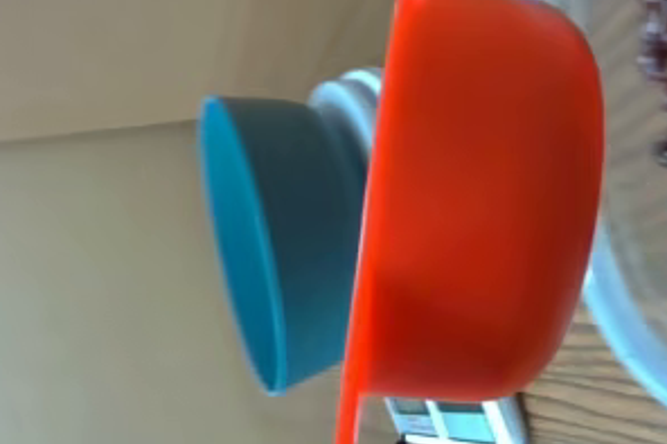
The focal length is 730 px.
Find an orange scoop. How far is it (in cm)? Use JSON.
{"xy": [485, 167], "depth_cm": 9.2}
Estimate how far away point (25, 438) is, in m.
1.078
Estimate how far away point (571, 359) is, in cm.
30.4
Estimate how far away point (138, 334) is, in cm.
113.9
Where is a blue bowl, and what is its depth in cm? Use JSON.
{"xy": [285, 163], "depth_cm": 34.1}
